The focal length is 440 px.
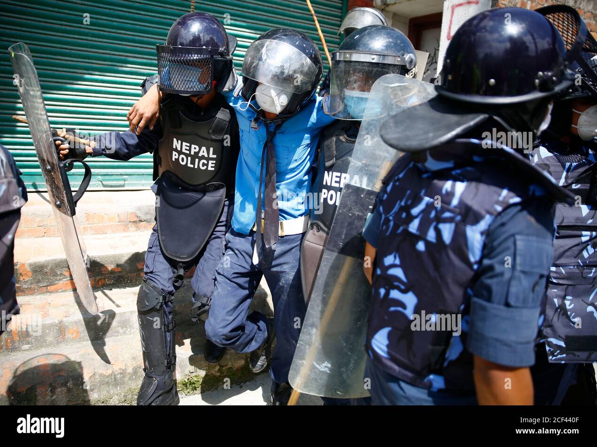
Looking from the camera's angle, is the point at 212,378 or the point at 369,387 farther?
the point at 212,378

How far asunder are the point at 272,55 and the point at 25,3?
2752 mm

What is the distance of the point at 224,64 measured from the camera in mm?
2439

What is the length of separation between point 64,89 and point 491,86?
3.85 m

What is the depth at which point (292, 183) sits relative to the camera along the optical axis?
7.75ft

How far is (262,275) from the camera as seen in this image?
297cm

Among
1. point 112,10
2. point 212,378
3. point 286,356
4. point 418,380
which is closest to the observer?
point 418,380

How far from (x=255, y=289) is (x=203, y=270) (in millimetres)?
342

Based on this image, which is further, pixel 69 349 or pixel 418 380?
pixel 69 349

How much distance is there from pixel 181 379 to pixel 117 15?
3.24 m

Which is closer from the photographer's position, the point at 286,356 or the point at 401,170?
the point at 401,170

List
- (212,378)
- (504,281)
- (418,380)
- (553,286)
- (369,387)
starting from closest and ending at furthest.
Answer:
(504,281), (418,380), (369,387), (553,286), (212,378)

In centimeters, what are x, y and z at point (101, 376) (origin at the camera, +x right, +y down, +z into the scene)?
(-118, 92, 263)

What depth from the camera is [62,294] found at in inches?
119

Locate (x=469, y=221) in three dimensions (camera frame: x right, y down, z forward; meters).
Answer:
(0.43, 0.00, 1.10)

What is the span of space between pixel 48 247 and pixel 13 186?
200 cm

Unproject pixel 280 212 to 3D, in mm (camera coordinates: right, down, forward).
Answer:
(-100, -63, 2404)

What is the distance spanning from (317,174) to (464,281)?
123 centimetres

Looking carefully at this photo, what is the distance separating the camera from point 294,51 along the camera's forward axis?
2.22m

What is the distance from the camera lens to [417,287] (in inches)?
48.4

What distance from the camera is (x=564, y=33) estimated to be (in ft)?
5.67

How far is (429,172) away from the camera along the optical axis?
4.05 feet

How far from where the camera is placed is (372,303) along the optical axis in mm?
1408
